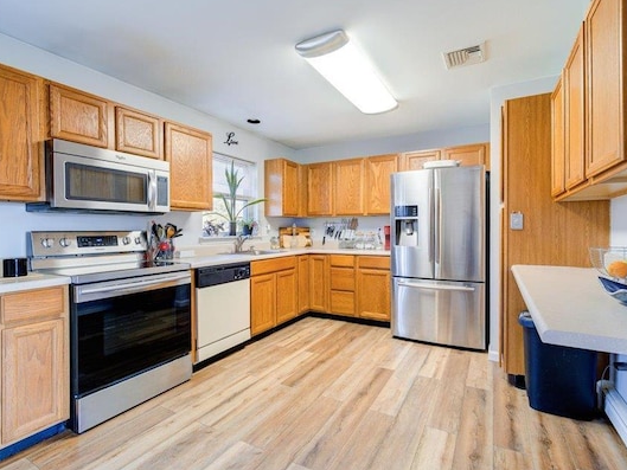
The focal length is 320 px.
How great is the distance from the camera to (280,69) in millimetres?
2544

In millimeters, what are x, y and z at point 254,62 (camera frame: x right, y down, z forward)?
(-439, -1309, 2453)

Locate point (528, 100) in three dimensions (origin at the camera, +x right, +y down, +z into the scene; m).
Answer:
(1.56, -0.98, 2.23)

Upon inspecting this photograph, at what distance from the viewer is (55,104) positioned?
2.15 metres

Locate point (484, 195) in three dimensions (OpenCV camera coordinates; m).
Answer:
(1.62, -0.37, 2.93)

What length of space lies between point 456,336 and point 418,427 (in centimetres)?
141

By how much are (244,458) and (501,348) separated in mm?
2083

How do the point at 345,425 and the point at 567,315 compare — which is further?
the point at 345,425

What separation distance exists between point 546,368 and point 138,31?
131 inches

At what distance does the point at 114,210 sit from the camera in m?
2.40

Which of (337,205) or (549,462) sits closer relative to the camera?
(549,462)

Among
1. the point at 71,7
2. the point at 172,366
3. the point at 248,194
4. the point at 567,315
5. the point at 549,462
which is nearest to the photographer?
the point at 567,315

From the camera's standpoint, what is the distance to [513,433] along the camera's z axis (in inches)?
69.0

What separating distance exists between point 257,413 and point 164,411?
614 mm

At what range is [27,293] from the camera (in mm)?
1792

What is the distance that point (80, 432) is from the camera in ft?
6.33

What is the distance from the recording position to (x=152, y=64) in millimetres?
2518

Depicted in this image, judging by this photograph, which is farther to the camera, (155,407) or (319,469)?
(155,407)

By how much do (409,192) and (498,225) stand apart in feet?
2.95

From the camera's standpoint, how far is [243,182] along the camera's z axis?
13.9 feet

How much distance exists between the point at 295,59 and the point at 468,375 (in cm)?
277

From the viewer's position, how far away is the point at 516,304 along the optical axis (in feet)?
7.49

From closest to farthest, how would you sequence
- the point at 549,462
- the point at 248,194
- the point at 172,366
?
the point at 549,462, the point at 172,366, the point at 248,194
